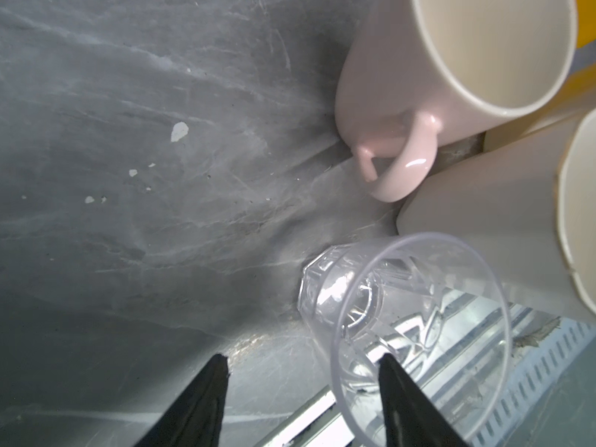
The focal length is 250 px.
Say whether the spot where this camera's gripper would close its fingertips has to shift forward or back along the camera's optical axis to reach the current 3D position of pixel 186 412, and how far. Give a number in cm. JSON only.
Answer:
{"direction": "back", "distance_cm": 2.9}

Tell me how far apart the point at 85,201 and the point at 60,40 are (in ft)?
0.29

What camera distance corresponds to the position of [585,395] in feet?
0.76

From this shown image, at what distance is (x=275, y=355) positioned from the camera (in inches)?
6.68

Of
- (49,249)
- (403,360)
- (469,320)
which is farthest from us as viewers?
(469,320)

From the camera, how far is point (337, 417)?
0.579 feet

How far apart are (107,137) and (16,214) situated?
0.199 feet

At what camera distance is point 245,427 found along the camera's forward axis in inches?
6.46

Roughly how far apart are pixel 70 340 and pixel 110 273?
40 mm

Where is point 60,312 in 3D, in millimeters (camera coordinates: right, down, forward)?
(-134, 47, 144)

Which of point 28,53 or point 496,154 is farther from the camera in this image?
point 28,53

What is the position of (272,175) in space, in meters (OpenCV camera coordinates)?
(-0.017, -0.031, 0.173)

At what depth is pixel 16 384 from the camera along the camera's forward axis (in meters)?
0.14

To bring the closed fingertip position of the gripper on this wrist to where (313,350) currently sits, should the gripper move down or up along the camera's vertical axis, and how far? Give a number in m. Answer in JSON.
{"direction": "down", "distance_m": 0.032}

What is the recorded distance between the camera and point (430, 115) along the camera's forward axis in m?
0.10

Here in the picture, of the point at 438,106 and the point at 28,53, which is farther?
the point at 28,53

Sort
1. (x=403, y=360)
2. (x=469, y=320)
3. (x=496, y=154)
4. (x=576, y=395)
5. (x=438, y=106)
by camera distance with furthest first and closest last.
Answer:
(x=576, y=395) → (x=469, y=320) → (x=403, y=360) → (x=496, y=154) → (x=438, y=106)

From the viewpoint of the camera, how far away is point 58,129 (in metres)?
0.15

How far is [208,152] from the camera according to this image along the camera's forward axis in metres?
0.16

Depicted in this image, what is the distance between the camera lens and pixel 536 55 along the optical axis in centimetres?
10.5

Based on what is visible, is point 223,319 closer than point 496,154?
No

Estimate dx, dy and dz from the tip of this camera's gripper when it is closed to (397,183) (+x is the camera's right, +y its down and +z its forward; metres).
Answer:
(0.039, -0.067, 0.007)

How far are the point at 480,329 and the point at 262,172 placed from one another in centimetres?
21.4

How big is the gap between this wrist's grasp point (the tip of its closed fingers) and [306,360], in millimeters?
89

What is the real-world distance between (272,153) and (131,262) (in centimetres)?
10.8

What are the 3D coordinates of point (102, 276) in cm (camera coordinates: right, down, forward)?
(-11.4, 2.9, 14.9)
